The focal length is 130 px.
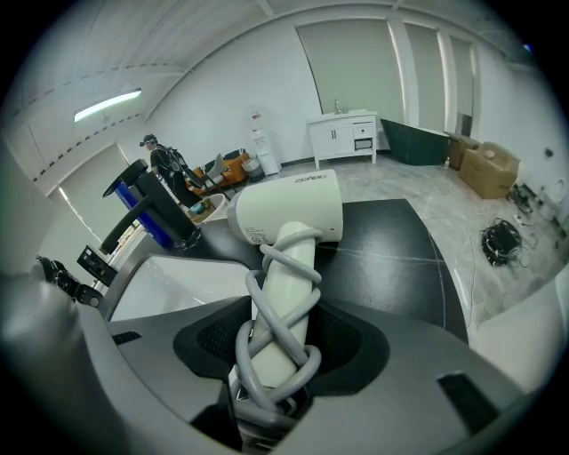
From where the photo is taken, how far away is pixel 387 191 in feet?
3.750

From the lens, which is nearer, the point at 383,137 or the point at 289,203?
the point at 289,203

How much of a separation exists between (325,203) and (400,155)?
227.8 centimetres

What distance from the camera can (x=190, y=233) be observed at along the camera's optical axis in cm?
24.5

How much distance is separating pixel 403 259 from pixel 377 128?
2525mm

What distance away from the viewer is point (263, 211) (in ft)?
0.345

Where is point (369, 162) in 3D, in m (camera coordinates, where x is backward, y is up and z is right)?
(-1.648, 1.005, 1.241)

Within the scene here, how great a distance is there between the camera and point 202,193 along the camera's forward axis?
2632 millimetres

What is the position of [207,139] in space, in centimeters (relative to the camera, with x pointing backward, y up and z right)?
(-221.1, 187.2, -155.3)

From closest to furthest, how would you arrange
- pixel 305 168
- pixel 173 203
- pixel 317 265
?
pixel 317 265
pixel 173 203
pixel 305 168

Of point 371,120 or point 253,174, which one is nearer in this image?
point 371,120

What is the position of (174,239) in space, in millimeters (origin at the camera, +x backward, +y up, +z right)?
(-232, -17, -224)

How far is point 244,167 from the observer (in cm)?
212.1

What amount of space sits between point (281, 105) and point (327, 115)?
73.6 cm

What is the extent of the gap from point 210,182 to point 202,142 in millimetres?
1434

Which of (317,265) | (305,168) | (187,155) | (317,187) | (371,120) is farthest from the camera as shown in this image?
(187,155)

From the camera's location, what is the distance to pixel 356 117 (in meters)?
1.259

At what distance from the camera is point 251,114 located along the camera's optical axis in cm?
167.4

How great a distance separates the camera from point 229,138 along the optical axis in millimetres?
2167

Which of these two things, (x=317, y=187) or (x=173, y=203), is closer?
(x=317, y=187)

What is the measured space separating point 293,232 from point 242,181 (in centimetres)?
262.0

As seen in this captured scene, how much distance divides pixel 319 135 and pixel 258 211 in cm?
198.8

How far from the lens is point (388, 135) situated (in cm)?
134.6
